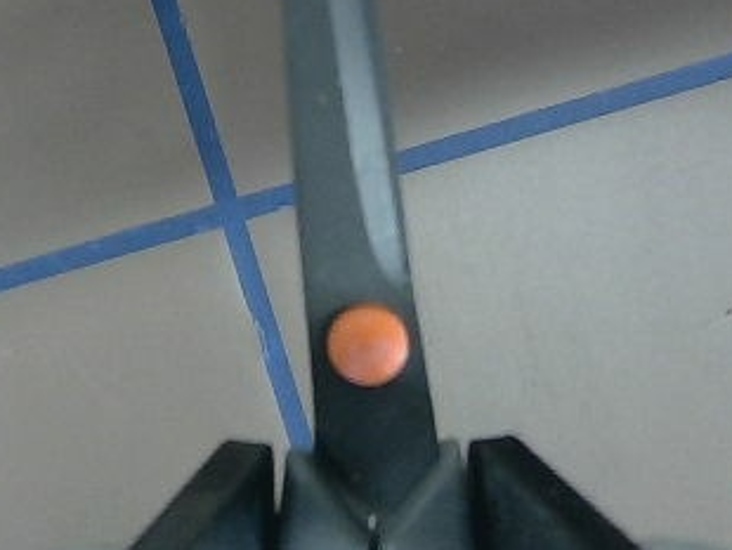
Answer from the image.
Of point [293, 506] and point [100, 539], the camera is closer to point [293, 506].
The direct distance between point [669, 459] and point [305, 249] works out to 0.382 metres.
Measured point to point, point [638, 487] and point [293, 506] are 0.376 metres apart.
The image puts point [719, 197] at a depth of 0.465 metres.
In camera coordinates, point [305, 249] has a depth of 0.138 metres.
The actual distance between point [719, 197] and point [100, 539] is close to 0.294 metres.
